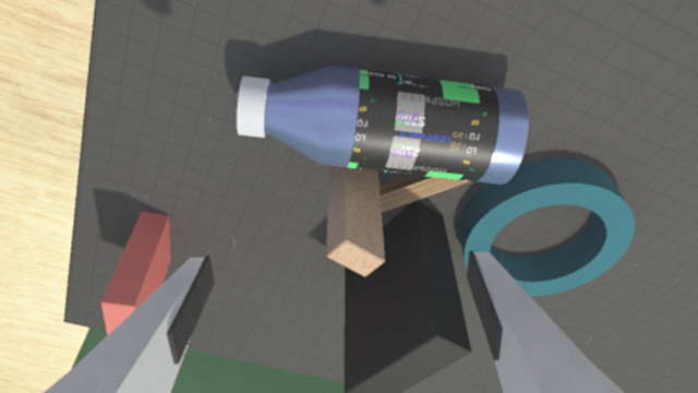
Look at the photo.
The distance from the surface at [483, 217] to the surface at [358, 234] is 0.10 metres.
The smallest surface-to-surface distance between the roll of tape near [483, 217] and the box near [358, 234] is 0.07 metres.
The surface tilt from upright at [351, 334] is 0°.
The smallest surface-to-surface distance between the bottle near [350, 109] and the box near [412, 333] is 0.05 metres.
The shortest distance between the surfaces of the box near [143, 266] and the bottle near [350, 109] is 0.11 metres.
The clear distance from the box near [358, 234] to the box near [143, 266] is 0.12 metres.
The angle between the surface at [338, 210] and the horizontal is 90°.
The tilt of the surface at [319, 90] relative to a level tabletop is 66°.
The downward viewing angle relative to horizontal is 48°.
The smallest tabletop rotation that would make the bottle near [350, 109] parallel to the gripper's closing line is 10°.
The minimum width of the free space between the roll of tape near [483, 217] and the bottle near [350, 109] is 0.03 metres.
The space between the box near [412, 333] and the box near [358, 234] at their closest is 0.04 metres.
